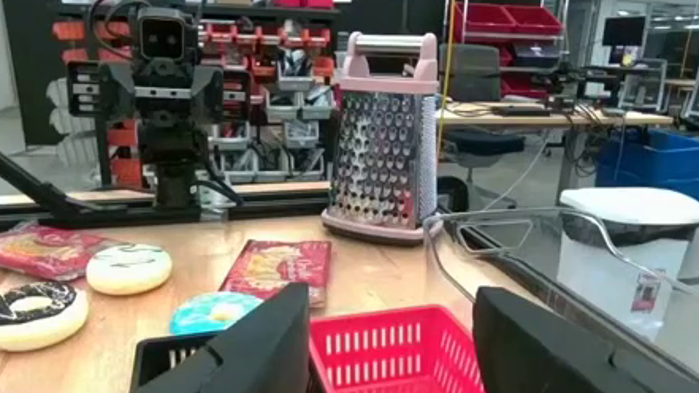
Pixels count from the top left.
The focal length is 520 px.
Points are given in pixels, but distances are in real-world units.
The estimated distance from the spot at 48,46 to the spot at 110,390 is 440.0 centimetres.
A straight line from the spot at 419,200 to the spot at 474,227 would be 11.5 centimetres long.
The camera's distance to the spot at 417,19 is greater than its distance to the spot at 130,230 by 414.4 centimetres.
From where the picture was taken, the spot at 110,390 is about 36.7 centimetres away.
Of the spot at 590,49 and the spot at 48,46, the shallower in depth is the spot at 48,46.
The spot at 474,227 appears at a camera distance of 71.1 centimetres.
